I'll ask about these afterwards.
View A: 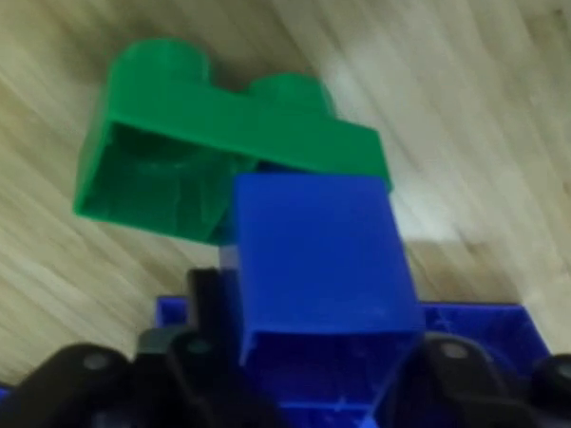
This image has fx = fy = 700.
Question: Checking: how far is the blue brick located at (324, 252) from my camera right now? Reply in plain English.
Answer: In this image, the depth of the blue brick located at (324, 252) is roughly 14 cm.

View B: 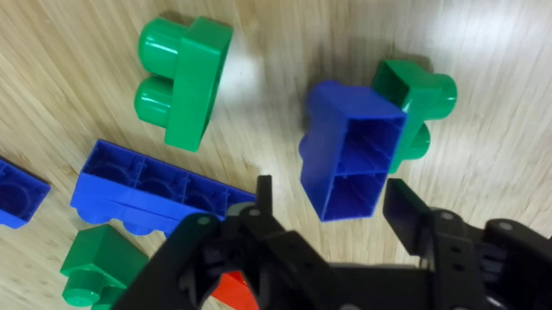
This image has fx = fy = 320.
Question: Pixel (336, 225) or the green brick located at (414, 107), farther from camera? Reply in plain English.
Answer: Of pixel (336, 225) and the green brick located at (414, 107), the more remote from the camera is pixel (336, 225).

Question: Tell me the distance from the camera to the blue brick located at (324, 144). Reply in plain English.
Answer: Measured from the camera, the blue brick located at (324, 144) is 16 cm away.

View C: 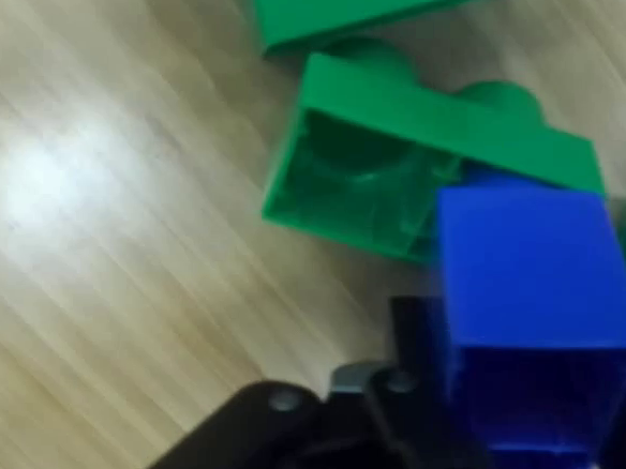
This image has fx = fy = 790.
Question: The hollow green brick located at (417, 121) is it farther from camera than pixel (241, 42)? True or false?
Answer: false

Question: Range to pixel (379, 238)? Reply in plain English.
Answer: Relative to the camera, pixel (379, 238) sits at a depth of 15 cm.

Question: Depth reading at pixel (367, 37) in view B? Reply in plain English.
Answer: The distance from the camera to pixel (367, 37) in view B comes out to 17 cm.

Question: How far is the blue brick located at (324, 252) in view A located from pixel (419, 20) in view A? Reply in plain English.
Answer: The segment joining the blue brick located at (324, 252) in view A and pixel (419, 20) in view A has a length of 7 cm.

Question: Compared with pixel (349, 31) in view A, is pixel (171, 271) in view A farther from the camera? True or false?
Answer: true

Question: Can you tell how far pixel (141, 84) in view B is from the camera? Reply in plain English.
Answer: Judging by eye, pixel (141, 84) in view B is 17 cm from the camera.

